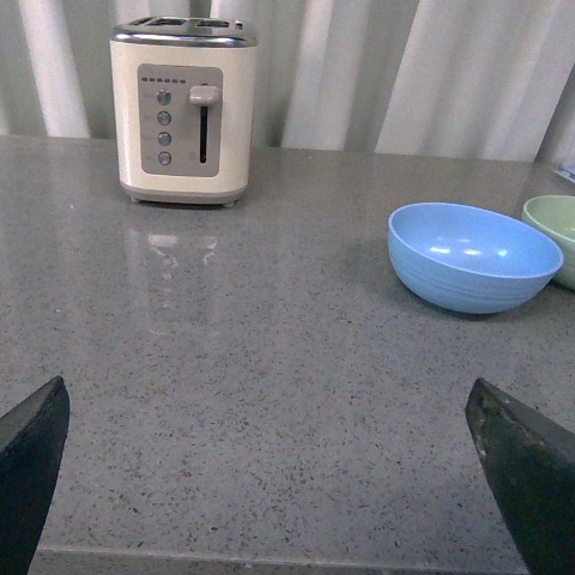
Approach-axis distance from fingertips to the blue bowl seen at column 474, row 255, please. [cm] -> About 31.3 cm.
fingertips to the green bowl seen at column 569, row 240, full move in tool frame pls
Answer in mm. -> Right: 278 mm, down: 85 mm, forward: 279 mm.
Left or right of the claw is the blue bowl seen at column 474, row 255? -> Right.
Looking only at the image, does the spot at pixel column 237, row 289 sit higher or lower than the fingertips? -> Higher.
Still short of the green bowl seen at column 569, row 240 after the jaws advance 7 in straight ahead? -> Yep.
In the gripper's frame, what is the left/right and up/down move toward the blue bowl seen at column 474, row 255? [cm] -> Right: 22.4 cm, down: 11.6 cm.
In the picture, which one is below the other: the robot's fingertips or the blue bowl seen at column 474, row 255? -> The robot's fingertips.
